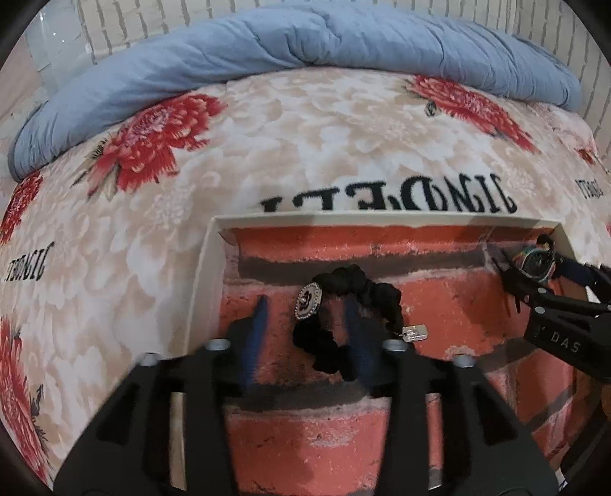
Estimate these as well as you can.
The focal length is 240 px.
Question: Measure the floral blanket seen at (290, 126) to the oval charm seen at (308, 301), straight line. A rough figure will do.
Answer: 8 in.

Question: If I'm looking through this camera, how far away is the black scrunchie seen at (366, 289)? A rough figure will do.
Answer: 5 in.

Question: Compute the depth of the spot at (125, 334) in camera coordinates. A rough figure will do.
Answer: 5 in.

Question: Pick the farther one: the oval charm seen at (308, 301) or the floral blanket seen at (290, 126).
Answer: The floral blanket.

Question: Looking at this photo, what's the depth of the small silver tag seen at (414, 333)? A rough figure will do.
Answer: 5 in.

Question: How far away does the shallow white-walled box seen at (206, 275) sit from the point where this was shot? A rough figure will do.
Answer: 5 in.

